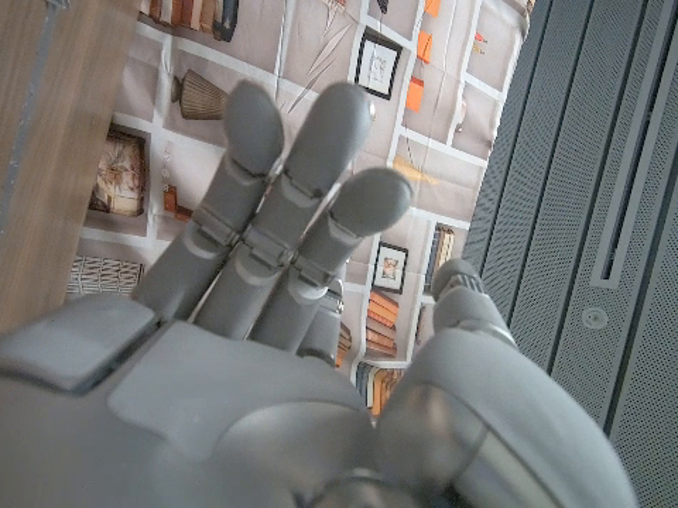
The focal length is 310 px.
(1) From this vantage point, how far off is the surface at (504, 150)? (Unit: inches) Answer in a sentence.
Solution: Looking through the camera, the surface at (504, 150) is about 66.3 inches away.
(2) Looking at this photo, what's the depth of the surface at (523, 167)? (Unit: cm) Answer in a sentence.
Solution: From the lens, the surface at (523, 167) is about 159.0 centimetres away.
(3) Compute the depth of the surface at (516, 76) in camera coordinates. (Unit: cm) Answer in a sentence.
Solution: The z-distance from the camera to the surface at (516, 76) is 171.7 centimetres.
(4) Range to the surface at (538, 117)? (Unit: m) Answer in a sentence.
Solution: Along the camera's viewing axis, the surface at (538, 117) is 1.587 metres out.
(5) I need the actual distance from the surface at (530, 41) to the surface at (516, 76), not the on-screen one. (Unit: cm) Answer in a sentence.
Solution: The surface at (530, 41) and the surface at (516, 76) sit about 16.8 centimetres from each other.
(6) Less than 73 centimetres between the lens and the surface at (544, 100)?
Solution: no
